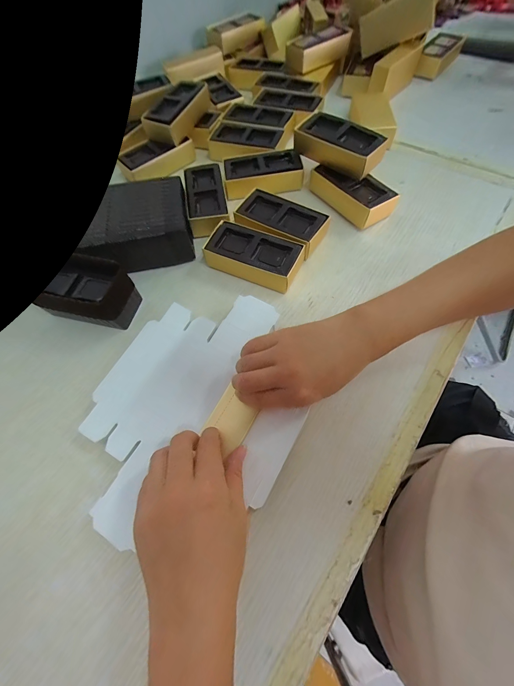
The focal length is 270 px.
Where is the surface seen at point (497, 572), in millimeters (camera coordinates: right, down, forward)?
(150, 143, 168)

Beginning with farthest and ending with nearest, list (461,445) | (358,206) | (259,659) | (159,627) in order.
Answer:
(358,206) → (461,445) → (259,659) → (159,627)

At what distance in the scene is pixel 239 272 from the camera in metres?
0.337

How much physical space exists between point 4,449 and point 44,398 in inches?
2.22

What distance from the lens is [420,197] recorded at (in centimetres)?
40.4

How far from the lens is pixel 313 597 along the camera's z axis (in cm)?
21.0

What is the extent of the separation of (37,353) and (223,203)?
30.0cm

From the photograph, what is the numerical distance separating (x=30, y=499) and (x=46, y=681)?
0.424 feet

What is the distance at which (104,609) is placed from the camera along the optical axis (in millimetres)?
215

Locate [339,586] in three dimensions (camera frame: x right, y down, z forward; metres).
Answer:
(0.065, 0.190, 0.212)

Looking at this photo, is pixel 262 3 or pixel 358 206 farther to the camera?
pixel 262 3

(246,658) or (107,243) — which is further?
(107,243)

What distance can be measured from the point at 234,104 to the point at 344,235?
1.083 ft

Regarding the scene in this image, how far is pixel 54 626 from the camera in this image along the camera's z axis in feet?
0.688

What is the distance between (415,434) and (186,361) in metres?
0.235

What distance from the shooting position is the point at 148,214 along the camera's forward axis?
33.2 cm

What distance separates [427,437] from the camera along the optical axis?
0.374 metres

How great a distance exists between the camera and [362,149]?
36.3 cm

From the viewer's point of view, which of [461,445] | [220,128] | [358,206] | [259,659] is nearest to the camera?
[259,659]

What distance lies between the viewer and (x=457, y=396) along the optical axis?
0.442 m

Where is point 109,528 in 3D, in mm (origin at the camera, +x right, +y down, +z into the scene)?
(-118, 148, 217)

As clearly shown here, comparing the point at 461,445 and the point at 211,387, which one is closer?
the point at 211,387

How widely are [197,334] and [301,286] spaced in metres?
0.141
